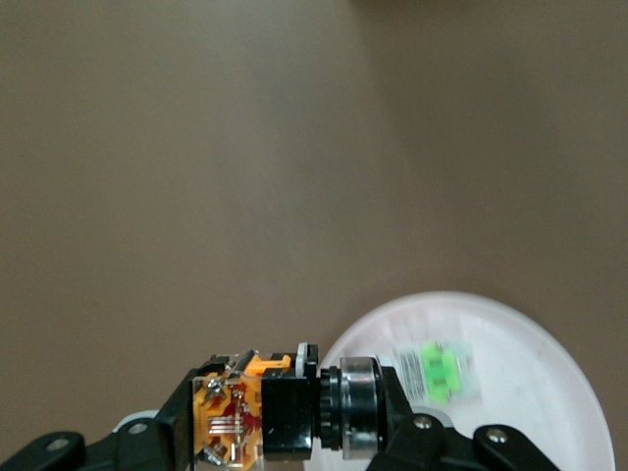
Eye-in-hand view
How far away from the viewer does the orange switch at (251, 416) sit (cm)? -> 12.3cm
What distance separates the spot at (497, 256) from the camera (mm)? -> 273mm
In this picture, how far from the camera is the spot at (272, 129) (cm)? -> 31.7cm
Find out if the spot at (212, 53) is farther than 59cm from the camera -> No
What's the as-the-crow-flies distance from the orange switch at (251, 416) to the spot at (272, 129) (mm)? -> 246mm
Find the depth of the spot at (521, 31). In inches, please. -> 12.6in
